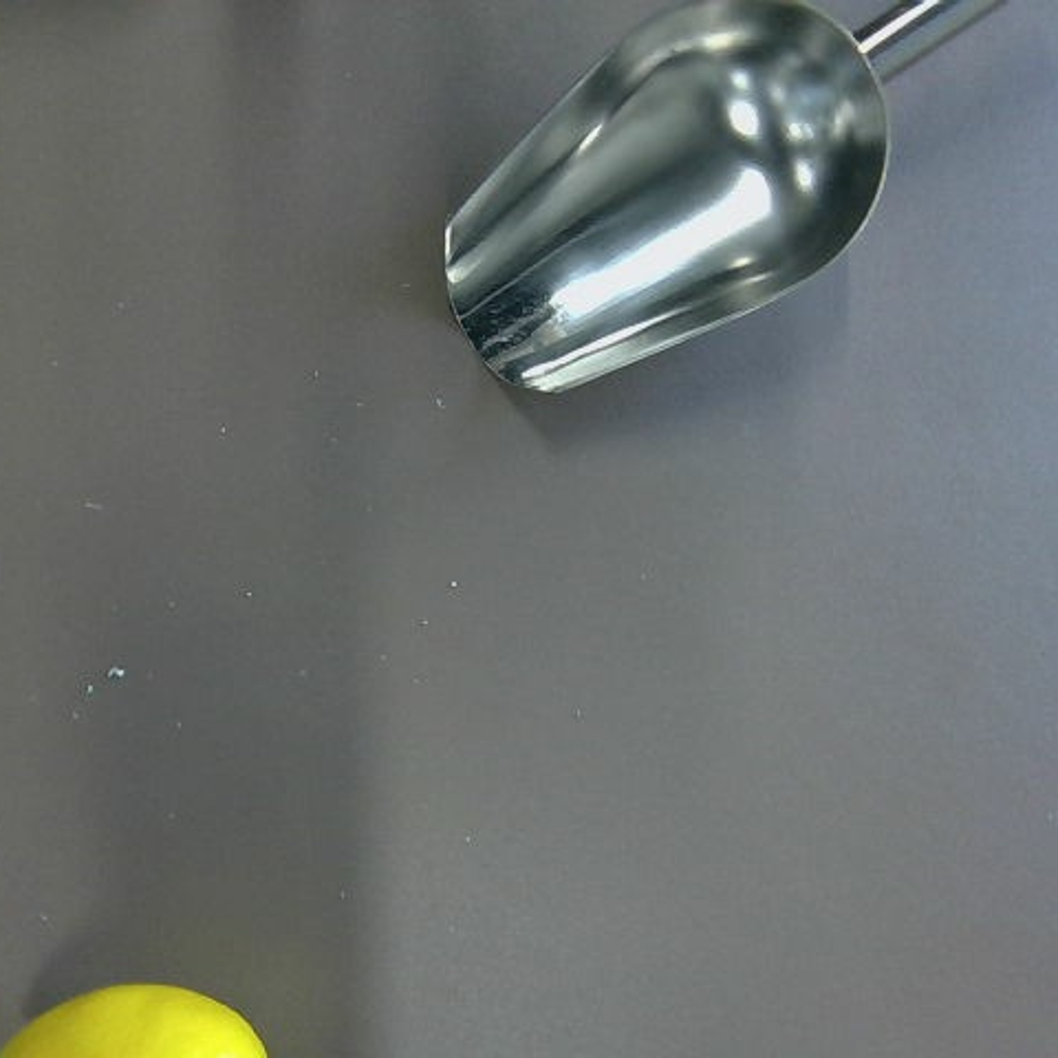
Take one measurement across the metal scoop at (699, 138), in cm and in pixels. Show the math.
True size ~ 9.6 cm
Edge pixels: (612, 51), (826, 265)
Apparent size = sqrt((826 - 612)**2 + (265 - 51)**2) = 303 px
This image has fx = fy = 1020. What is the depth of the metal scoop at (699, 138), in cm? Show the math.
Depth = focal length * true size / apparent size = 1020 * 9.6 / 303 = 32.3 cm
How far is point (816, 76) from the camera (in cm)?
32.3
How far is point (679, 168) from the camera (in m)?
0.33
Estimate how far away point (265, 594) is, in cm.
35.2
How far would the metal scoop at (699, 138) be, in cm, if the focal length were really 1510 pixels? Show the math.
Depth = focal length * true size / apparent size = 1510 * 9.6 / 303 = 47.8 cm
